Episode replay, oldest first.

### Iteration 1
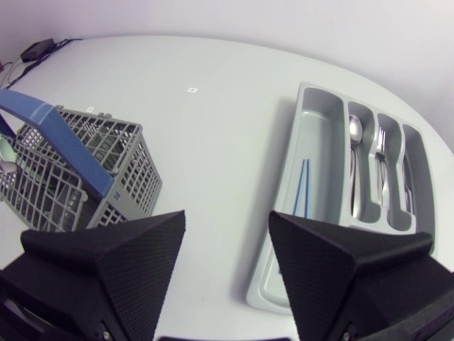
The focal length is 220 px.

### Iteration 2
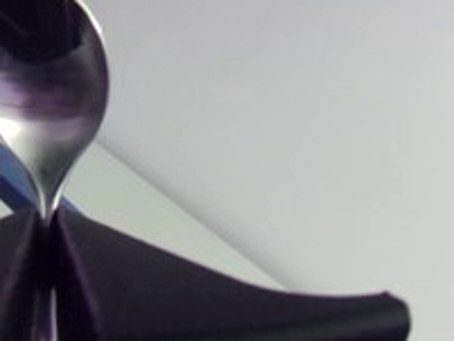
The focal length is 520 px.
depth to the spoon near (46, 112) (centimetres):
10.4
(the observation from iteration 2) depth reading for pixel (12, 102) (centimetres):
10.2
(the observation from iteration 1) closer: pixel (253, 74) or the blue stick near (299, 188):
blue stick near (299, 188)
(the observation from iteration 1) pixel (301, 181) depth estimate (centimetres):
30.3
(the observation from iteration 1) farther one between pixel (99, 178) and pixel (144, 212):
pixel (144, 212)
